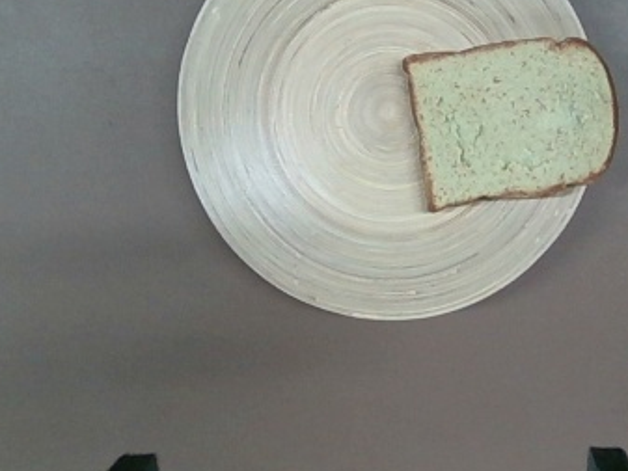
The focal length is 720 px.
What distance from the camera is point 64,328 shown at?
0.619m

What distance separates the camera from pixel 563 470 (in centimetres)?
57.8

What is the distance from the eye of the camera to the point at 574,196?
1.635 ft

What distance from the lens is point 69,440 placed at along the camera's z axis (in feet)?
2.083

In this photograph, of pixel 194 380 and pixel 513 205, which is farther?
pixel 194 380

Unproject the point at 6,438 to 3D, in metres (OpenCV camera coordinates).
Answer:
(-0.248, 0.165, 0.643)

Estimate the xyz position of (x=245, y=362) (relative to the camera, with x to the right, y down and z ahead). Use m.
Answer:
(-0.053, 0.101, 0.603)

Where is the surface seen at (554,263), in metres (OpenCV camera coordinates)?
(0.189, 0.022, 0.551)

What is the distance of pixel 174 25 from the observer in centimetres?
56.4

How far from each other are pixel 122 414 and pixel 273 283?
182mm

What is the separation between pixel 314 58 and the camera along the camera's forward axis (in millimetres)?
540

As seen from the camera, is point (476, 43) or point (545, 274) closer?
point (476, 43)

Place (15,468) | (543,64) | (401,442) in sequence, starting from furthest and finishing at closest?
(15,468) → (401,442) → (543,64)

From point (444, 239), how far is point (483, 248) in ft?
0.101

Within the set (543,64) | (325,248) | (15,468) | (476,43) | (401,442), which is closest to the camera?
(543,64)

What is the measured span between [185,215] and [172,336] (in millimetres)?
99

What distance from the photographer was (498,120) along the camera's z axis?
0.496m

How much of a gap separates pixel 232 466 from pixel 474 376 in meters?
0.212

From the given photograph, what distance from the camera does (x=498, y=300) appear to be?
1.849 ft

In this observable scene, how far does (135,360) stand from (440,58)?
13.47 inches

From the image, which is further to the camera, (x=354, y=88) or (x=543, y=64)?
(x=354, y=88)

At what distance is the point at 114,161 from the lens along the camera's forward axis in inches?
23.19

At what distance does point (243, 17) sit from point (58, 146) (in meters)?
0.182
